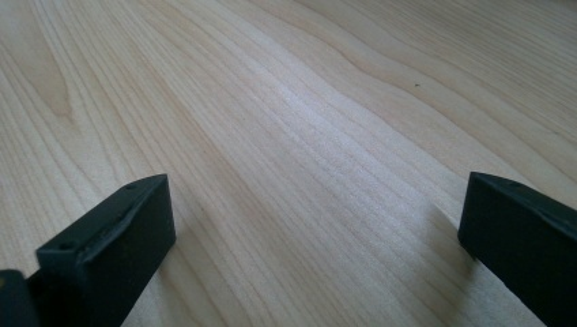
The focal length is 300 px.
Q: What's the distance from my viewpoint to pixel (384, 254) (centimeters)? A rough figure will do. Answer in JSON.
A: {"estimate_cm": 10}
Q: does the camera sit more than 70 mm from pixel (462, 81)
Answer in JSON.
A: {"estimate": true}
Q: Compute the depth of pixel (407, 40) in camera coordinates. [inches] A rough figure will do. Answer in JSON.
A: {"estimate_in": 6}
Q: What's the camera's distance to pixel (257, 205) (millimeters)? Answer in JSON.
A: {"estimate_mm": 107}
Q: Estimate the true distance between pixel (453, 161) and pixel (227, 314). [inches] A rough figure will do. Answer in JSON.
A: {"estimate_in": 4}
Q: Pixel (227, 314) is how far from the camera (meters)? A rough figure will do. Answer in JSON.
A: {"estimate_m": 0.09}
